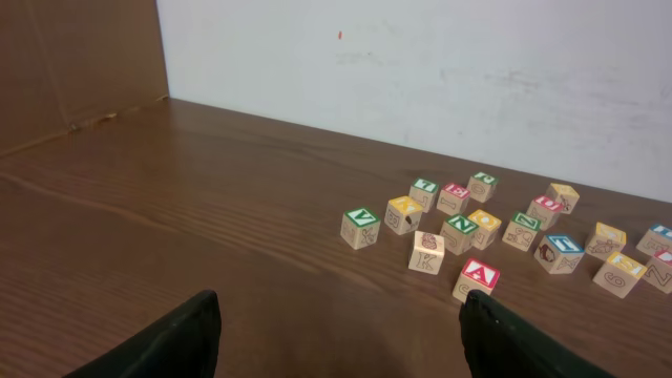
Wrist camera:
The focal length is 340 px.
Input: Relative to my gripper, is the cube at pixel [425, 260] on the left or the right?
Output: right
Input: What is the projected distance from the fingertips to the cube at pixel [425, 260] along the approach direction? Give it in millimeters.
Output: 201 millimeters
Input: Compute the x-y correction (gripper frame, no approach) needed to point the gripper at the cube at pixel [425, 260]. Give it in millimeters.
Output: right 87 millimeters, then down 140 millimeters
